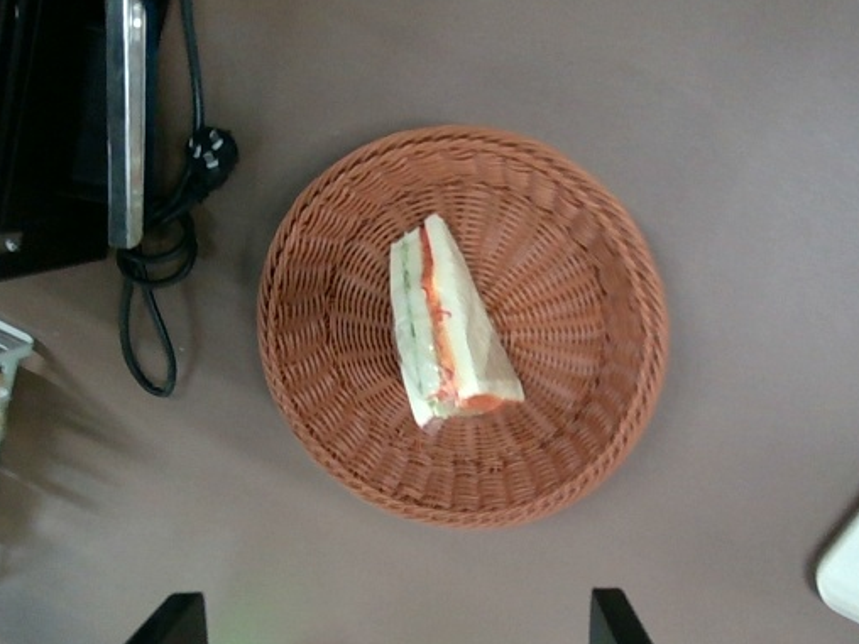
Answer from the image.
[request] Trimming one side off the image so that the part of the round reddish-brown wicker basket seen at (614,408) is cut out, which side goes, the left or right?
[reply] Right.
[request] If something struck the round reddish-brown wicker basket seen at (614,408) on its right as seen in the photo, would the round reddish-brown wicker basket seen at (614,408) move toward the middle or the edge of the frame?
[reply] The middle.
